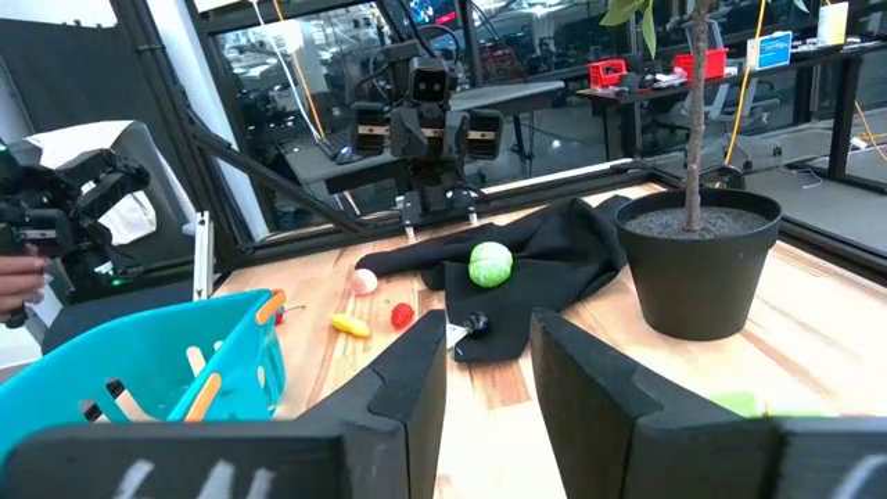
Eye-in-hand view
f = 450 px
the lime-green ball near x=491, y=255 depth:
50.6 cm
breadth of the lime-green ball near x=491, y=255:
4.7 cm
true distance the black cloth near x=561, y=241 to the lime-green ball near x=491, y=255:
9.4 cm
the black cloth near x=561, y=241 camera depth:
53.8 cm
